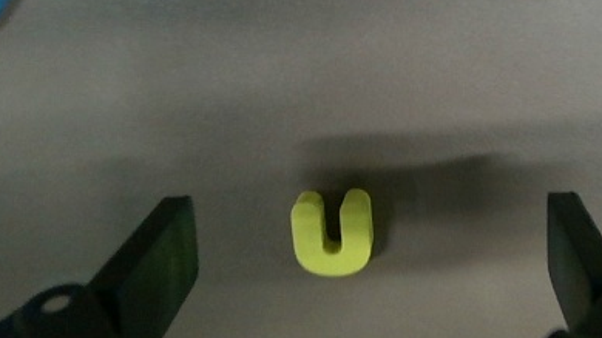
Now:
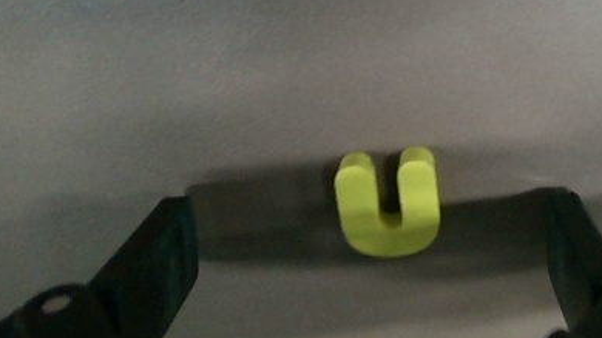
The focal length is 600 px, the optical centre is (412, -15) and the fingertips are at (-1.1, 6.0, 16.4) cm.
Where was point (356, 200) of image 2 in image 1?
[305, 230]
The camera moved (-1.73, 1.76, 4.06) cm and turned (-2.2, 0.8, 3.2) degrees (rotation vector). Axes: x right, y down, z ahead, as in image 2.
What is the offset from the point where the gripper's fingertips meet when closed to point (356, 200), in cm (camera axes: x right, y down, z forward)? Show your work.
Match in image 1: (305, 230)
Lens distortion: small
With the camera's turn undone = (305, 230) rotated by (2.2, -0.8, -3.2) degrees = (311, 210)
Shift in x = 311 - 356 = -45 px
Pixels from centre = 311 - 412 = -101 px
Depth = (focal length · move right - pixels from centre · move ahead) / shift = (600 · (-1.73) - (-101) · 4.06) / (-45) = (-1038 - (-410.06)) / (-45) = -627.94 / (-45) = 14.0 cm
Right of the camera = (x - centre x) · depth / focal length = (356 - 412) · 14.0 / 600 = -1.3 cm
Down from the camera = (y - centre y) · depth / focal length = (200 - (-15)) · 14.0 / 600 = 5.0 cm
Offset = (right, down, depth) - fingertips = (-1.3, 5.0, 14.0) - (-1.1, 6.0, 16.4) = (-0.2, -1.0, -2.4) cm
Between the fingers? maybe
